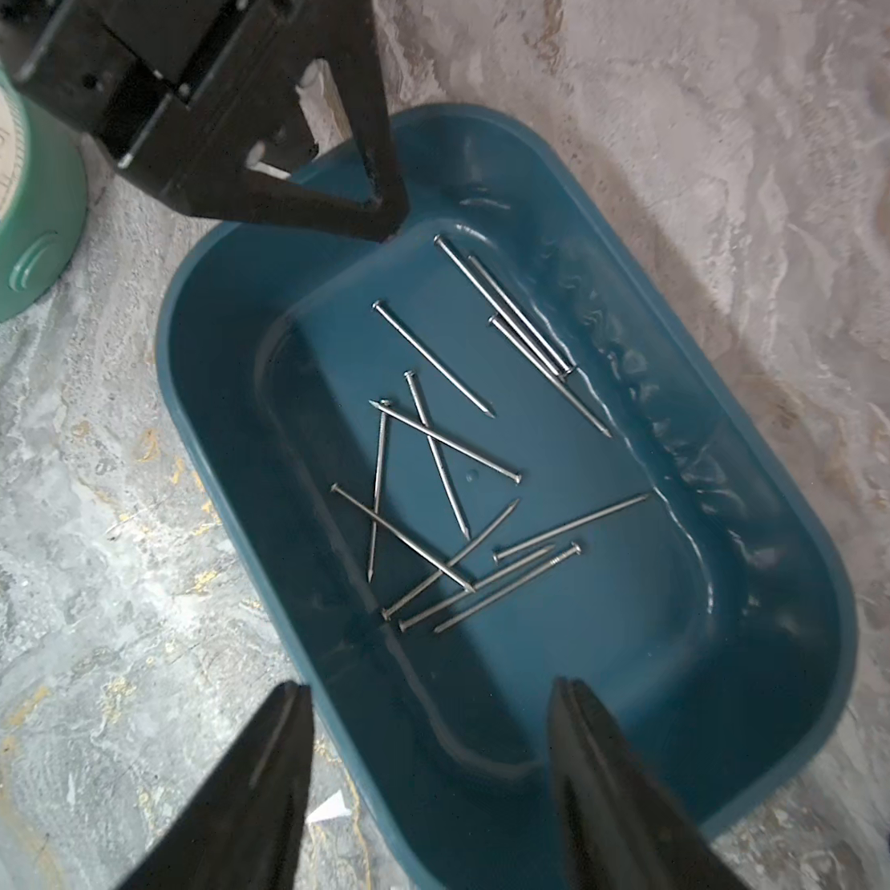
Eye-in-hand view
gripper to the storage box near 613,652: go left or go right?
That's right.

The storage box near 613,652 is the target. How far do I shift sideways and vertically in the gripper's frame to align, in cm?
You'd move 7.0 cm to the right and 9.9 cm down.

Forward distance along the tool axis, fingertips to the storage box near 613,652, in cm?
Close to 9.7 cm.

